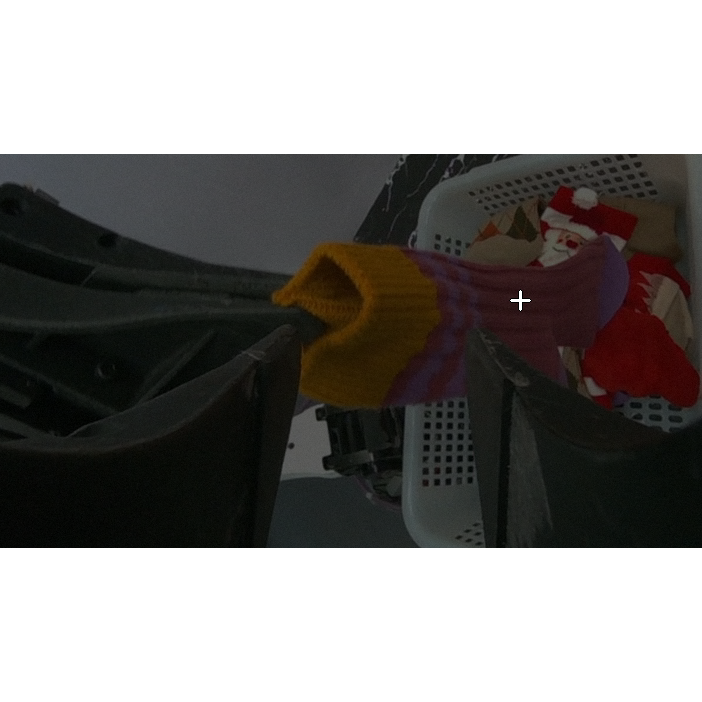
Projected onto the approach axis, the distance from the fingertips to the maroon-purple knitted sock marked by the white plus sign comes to 0.048 metres.
